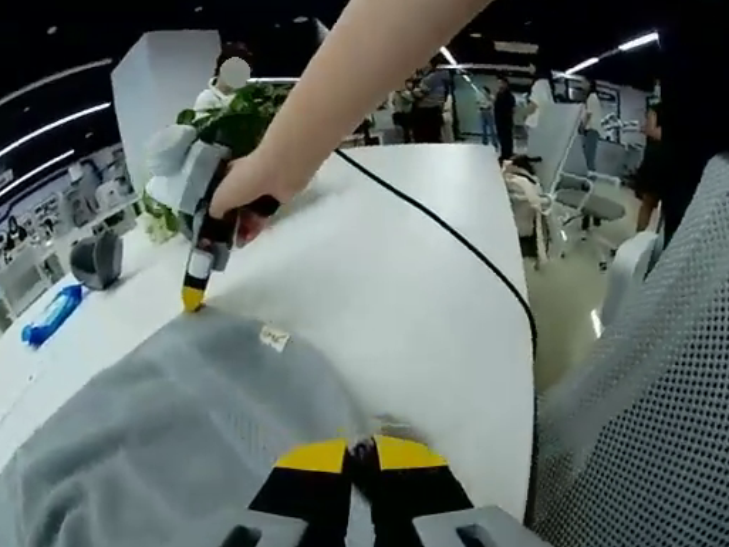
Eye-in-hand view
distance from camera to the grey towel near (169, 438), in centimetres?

15.3 cm

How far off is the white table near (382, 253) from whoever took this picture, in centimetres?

37.0 cm

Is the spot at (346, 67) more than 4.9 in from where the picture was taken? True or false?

True

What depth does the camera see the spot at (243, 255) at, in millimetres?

432 mm

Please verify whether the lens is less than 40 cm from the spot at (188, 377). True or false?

True

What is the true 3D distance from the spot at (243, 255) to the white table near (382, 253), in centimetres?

21.5 cm

